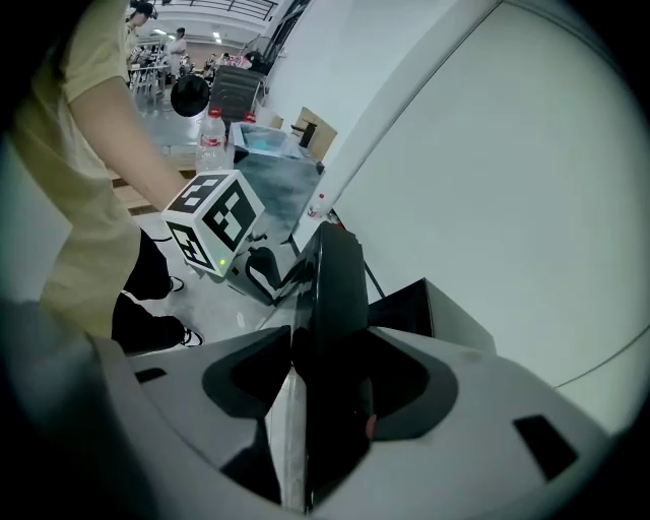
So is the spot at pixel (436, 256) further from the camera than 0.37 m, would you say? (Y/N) Y
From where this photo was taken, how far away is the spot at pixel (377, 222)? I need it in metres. 0.932
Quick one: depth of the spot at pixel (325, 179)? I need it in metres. 0.959
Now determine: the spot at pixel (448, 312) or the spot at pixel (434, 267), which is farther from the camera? spot at pixel (434, 267)
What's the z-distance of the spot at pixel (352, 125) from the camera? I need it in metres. 0.695
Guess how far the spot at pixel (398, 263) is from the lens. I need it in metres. 0.858
